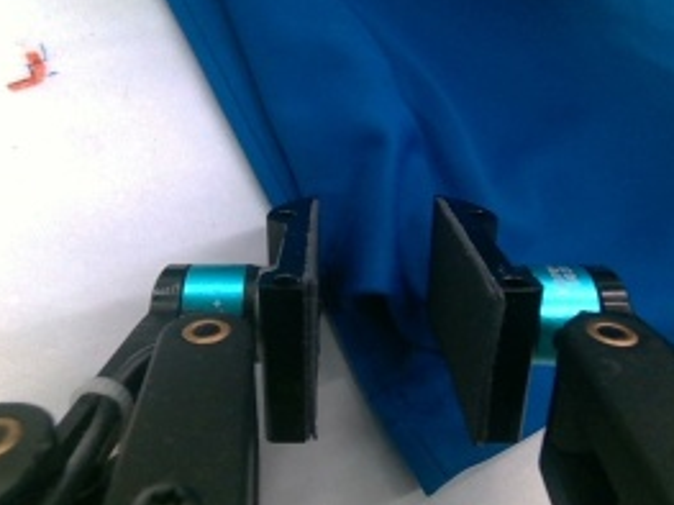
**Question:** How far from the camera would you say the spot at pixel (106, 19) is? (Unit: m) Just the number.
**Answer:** 0.132

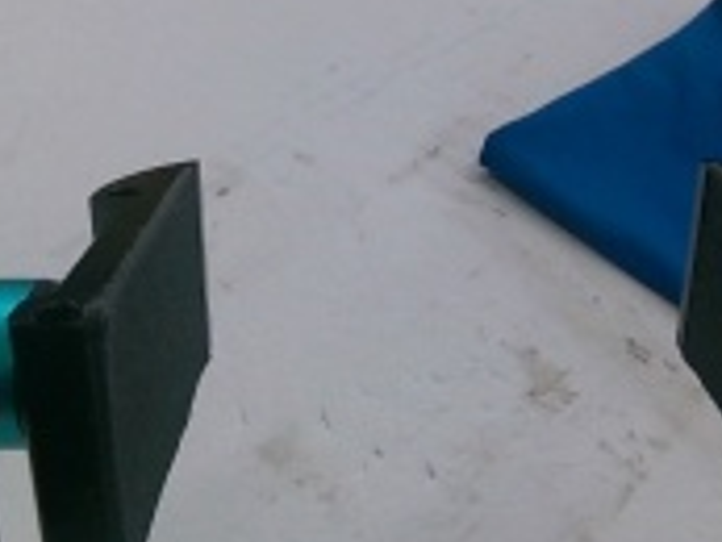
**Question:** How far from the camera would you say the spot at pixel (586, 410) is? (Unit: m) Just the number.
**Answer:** 0.246

